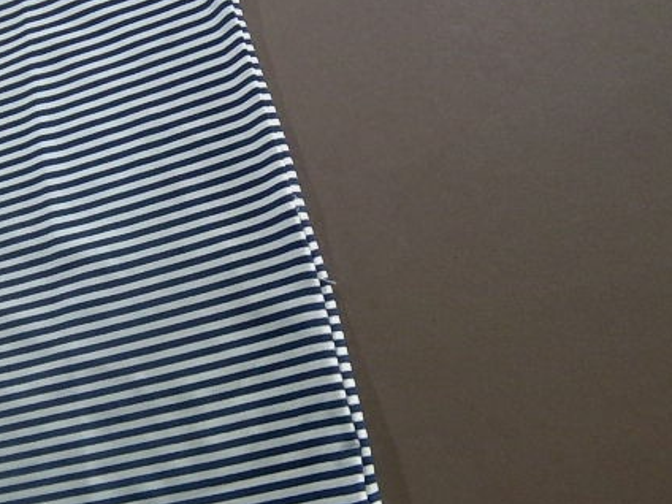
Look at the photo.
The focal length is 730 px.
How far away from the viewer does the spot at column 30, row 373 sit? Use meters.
That's 0.319m.
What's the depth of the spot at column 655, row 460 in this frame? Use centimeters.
Maybe 26.0cm.
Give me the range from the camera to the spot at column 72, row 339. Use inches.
Maybe 12.5in.
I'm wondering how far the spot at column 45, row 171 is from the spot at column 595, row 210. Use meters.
0.237m or so.
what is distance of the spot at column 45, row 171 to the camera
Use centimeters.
Depth: 33.1cm.
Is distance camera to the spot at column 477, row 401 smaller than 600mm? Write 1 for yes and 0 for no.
1
